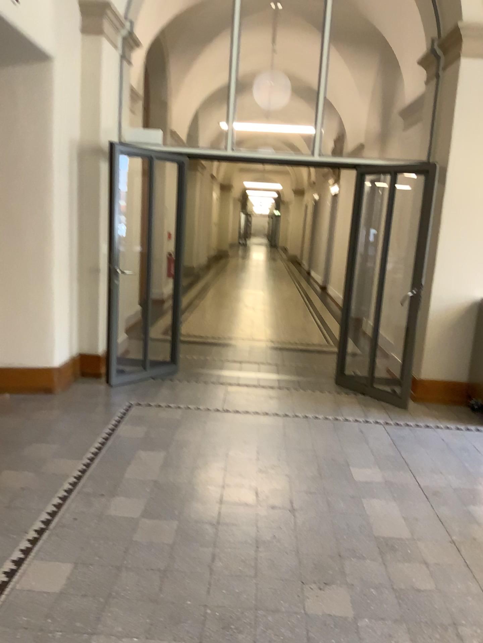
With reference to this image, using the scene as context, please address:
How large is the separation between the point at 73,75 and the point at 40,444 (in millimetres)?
2979

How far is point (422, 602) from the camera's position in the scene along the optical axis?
2264 mm

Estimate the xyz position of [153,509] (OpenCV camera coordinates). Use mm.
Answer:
(-461, 1036, 2848)

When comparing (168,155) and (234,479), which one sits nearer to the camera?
(234,479)

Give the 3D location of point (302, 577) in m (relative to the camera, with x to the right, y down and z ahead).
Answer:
(0.27, 1.17, 2.38)

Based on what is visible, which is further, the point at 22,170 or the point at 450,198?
the point at 450,198

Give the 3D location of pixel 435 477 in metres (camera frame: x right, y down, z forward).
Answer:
(1.24, 1.04, 3.42)

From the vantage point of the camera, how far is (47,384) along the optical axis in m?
4.57

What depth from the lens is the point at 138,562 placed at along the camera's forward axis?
2.41 meters

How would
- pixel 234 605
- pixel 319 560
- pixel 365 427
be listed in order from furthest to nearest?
pixel 365 427 > pixel 319 560 > pixel 234 605

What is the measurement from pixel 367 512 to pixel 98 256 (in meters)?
3.26

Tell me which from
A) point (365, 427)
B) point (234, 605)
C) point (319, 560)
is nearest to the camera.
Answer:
point (234, 605)

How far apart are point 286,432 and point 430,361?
69.6 inches

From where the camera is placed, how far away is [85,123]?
4.73m

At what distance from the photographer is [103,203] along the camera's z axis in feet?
15.9

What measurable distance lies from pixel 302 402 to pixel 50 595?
2885mm

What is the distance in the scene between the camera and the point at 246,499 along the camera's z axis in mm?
3010

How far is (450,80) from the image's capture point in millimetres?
4543

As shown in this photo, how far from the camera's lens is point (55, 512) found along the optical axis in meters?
2.76

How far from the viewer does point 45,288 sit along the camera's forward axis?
14.4 feet

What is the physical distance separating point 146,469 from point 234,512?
0.69 metres

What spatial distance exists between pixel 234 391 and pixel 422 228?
2.23 metres
